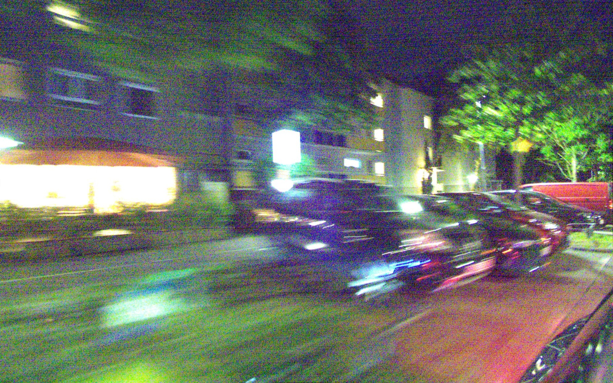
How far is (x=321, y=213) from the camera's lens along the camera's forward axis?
5090 millimetres

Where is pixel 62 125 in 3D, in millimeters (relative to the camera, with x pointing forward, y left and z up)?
(11420, 8643, 2152)

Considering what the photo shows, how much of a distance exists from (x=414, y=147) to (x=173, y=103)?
25901 mm

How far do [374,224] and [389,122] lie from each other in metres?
23.5

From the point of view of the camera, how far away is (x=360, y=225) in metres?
4.44

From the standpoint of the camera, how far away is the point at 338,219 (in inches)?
190

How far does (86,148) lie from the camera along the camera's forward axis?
8.48m

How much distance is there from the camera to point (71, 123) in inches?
457

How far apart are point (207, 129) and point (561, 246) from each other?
13.8m

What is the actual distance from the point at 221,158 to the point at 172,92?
12.5 meters

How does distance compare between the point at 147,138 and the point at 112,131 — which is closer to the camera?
the point at 112,131

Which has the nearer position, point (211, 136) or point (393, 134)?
point (211, 136)

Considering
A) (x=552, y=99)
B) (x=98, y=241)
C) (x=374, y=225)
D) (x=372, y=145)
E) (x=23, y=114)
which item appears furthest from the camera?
(x=372, y=145)

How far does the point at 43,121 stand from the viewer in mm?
11081

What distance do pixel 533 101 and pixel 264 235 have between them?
9.21m

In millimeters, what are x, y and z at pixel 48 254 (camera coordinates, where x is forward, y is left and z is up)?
(7224, 5784, -1467)

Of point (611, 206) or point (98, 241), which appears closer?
point (98, 241)

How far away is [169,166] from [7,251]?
24.0 feet

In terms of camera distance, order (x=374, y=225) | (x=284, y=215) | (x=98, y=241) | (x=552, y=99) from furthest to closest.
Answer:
1. (x=552, y=99)
2. (x=98, y=241)
3. (x=284, y=215)
4. (x=374, y=225)

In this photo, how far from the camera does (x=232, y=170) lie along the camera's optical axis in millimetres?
16536

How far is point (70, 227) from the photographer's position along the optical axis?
752cm

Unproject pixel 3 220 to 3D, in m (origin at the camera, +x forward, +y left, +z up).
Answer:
(6.78, 6.40, -0.67)

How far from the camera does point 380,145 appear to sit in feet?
84.0
